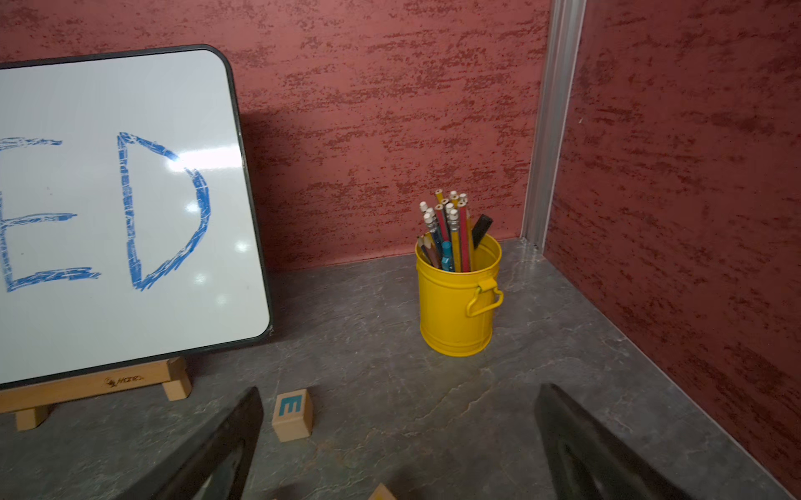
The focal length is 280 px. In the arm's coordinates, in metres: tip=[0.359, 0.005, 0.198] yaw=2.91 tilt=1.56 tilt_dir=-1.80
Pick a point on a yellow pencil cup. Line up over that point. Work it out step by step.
Yellow pencil cup: at (457, 302)
Going straight down, the gripper lands: below the picture
Offset right in the picture ≈ 0.051 m
Offset up in the picture ≈ 0.173 m
Picture right, in the arm's axes = (cos(yaw), sin(yaw)) = (cos(2.91), sin(2.91)) = (-0.973, 0.230)
Picture up, in the arm's axes = (-sin(yaw), cos(yaw)) = (-0.230, -0.973)
Move = offset right × picture right + offset up × picture up = 0.051 × (-0.973, 0.230) + 0.173 × (-0.230, -0.973) = (-0.089, -0.157) m
Target = tip + move = (0.359, 0.005) + (-0.089, -0.157) = (0.270, -0.152) m
Length of the move = √((-0.089)² + (-0.157)²) = 0.180 m
Lined up before moving (within 0.02 m)? 0.180 ≥ 0.02, so no
